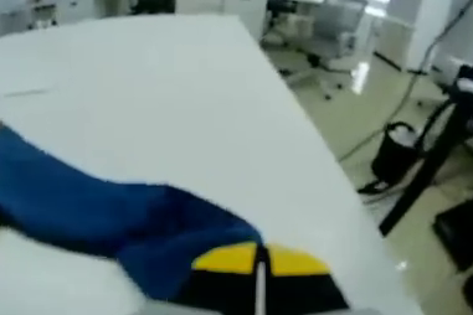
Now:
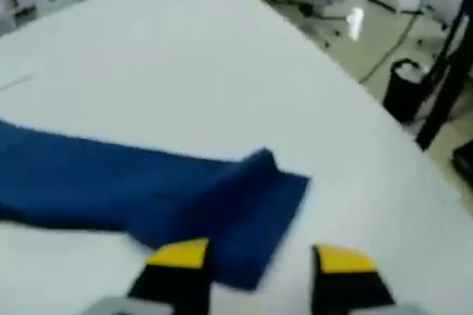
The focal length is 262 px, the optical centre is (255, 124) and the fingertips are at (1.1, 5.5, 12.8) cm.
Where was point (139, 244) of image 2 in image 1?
[126, 275]
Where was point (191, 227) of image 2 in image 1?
[174, 267]
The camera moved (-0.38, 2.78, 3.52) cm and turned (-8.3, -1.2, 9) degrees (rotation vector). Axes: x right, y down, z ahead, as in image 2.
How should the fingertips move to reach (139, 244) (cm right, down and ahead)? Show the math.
Same point in image 1: (126, 275)
Lens distortion: too large to triangulate
Depth ≈ 14.0 cm
Right of the camera ≈ -7.2 cm
Down from the camera ≈ 7.5 cm
From the fingertips = (right, down, depth) - fingertips = (-7.2, 7.5, 14.0) - (1.1, 5.5, 12.8) = (-8.3, 2.0, 1.2) cm
Between the fingers? no
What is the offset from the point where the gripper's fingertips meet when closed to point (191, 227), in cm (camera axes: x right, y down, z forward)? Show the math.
Same point in image 1: (174, 267)
Lens distortion: too large to triangulate
Depth ≈ 13.6 cm
Right of the camera ≈ -3.6 cm
Down from the camera ≈ 5.8 cm
From the fingertips = (right, down, depth) - fingertips = (-3.6, 5.8, 13.6) - (1.1, 5.5, 12.8) = (-4.7, 0.3, 0.8) cm
Between the fingers? maybe
